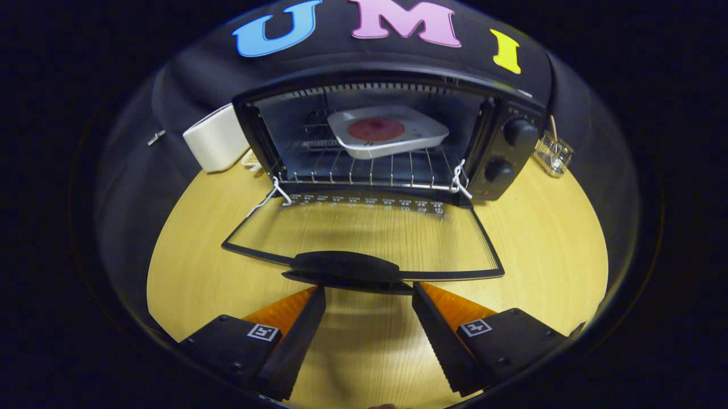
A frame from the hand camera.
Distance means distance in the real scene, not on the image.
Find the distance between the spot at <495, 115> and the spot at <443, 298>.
188 mm
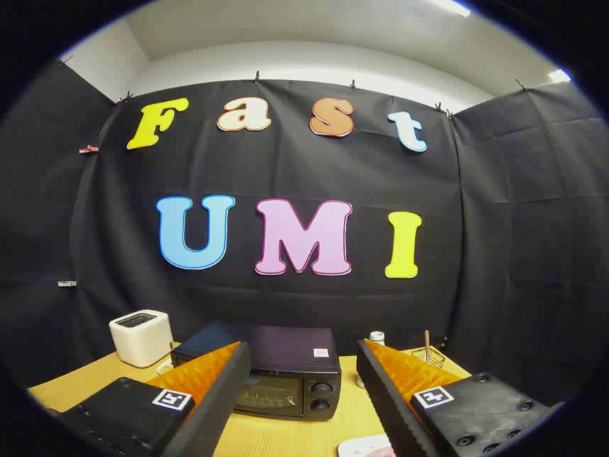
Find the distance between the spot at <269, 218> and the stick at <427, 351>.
725 mm
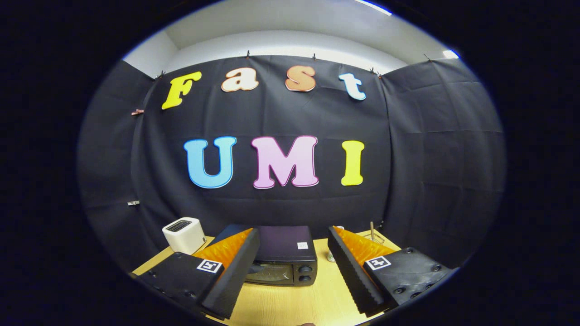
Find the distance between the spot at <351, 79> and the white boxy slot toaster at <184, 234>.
1512 mm
